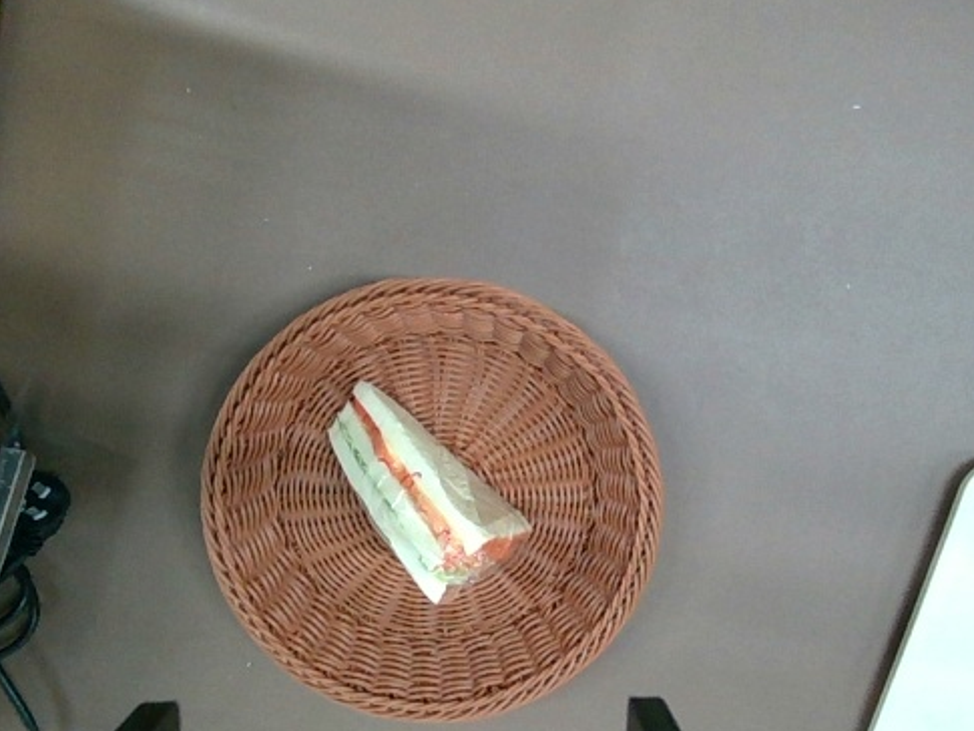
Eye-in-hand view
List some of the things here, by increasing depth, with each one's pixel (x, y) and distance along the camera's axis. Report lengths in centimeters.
- wrapped sandwich: [442, 523]; 43.6 cm
- brown wicker basket: [515, 388]; 52.8 cm

